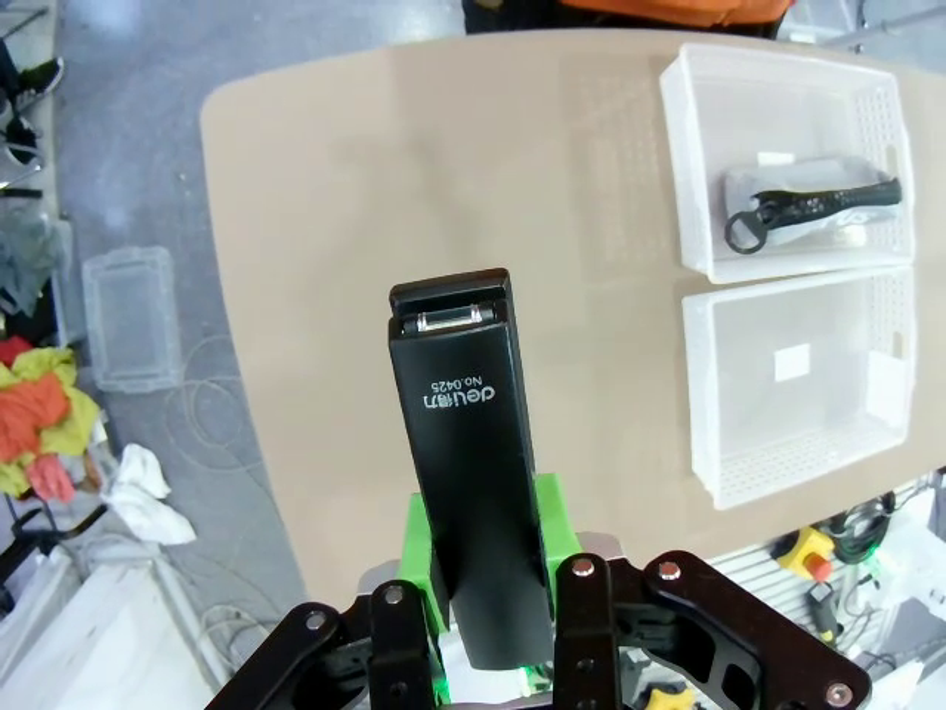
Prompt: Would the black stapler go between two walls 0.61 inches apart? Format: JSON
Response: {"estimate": false}

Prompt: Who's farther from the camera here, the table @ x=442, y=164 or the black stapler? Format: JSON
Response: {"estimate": "table"}

